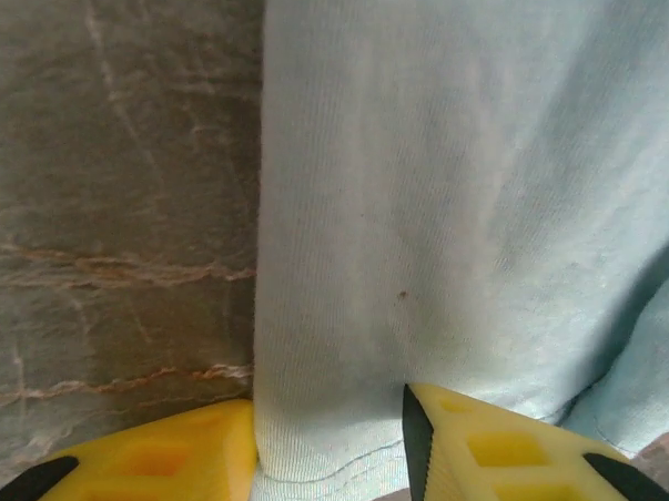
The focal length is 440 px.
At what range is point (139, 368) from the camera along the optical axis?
2.95 inches

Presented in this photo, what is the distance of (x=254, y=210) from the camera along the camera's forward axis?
0.211 feet

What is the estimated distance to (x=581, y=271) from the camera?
8.8 centimetres

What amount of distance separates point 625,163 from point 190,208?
2.85 inches

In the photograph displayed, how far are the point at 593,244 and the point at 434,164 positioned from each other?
0.135 ft

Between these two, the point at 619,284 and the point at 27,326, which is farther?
the point at 619,284

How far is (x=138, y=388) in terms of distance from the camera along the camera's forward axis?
78mm

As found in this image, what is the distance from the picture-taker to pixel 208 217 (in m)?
0.062

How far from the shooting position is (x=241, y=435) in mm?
77

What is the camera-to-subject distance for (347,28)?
5.1 cm

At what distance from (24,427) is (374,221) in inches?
2.77

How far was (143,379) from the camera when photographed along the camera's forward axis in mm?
77

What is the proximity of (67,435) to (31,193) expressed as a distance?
0.050m

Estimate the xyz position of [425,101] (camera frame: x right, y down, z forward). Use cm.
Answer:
(1.3, -2.1, 6.0)

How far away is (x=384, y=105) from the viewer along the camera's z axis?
0.193 feet

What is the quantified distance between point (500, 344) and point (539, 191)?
3.5cm

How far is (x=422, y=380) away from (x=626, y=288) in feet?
0.162

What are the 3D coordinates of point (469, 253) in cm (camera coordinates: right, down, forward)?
(2.4, 0.0, 7.8)

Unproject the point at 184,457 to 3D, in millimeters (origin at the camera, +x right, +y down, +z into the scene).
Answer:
(-23, 31, 66)

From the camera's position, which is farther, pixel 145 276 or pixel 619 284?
pixel 619 284

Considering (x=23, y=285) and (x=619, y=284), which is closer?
(x=23, y=285)
